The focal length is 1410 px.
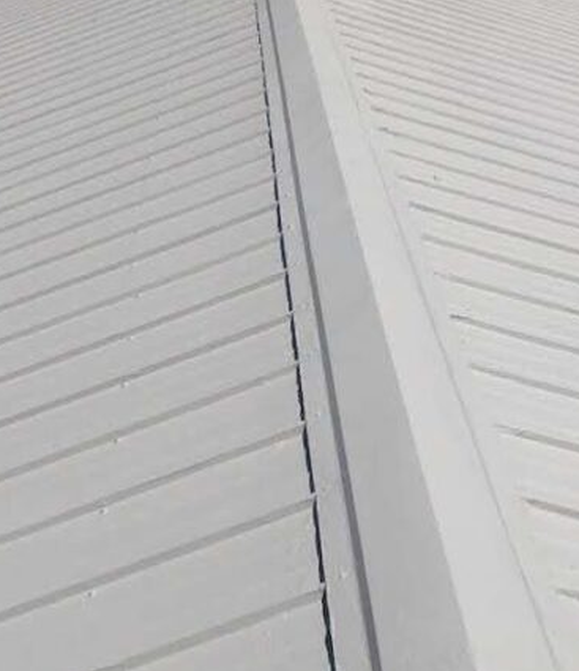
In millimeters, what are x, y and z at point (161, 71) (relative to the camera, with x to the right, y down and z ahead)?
(-764, -1572, 8323)

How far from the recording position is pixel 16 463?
15.4ft

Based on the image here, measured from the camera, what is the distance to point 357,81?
728 cm

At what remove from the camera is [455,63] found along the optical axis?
27.8 feet

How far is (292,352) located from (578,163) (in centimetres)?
300

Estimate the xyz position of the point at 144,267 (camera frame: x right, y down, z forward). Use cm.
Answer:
(-58, -27, 562)

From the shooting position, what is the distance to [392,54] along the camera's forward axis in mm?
8198

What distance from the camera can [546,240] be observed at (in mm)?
5908

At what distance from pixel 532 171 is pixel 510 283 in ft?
5.04

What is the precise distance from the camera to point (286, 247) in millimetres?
5319

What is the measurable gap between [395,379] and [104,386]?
3.77 feet

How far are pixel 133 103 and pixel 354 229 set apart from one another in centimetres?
300

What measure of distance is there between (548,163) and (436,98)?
2.78 ft

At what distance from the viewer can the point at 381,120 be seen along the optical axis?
22.2 ft

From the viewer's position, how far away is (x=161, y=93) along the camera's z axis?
7838mm

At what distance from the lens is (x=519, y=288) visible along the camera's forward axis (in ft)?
17.6

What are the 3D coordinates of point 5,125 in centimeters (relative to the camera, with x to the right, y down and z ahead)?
(-172, -127, 851)
